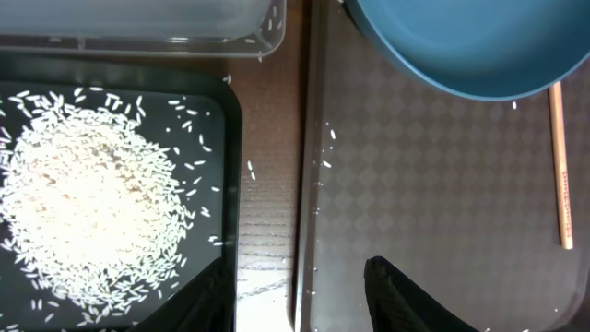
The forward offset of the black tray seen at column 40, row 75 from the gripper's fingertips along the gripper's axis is 10.6 cm.
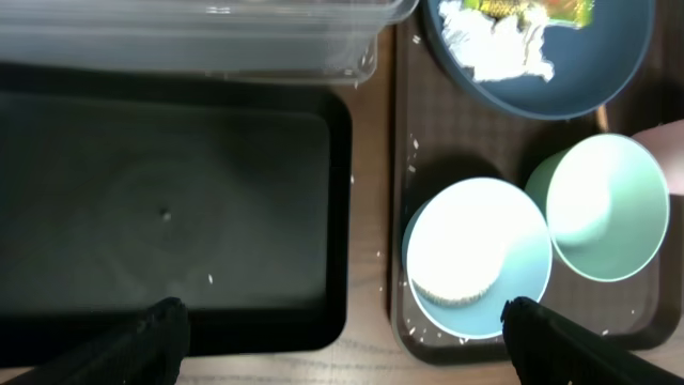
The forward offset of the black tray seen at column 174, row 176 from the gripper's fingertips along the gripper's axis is 17.1 cm.
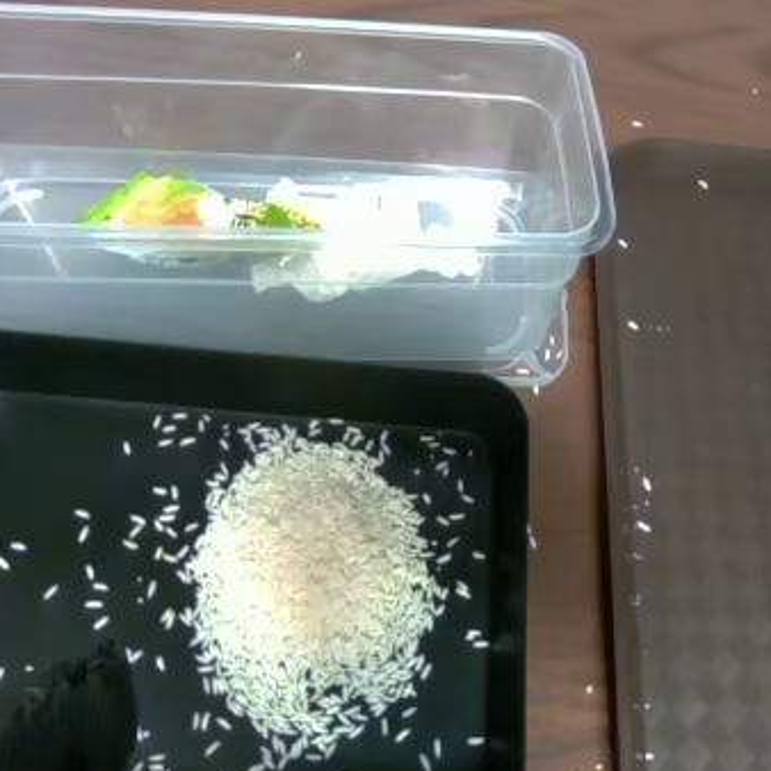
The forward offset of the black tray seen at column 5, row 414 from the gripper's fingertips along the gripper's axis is 23.7 cm.
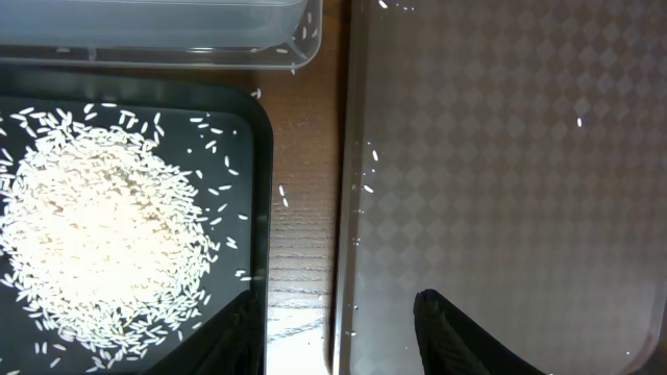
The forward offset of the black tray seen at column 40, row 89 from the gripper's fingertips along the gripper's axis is 10.6 cm.
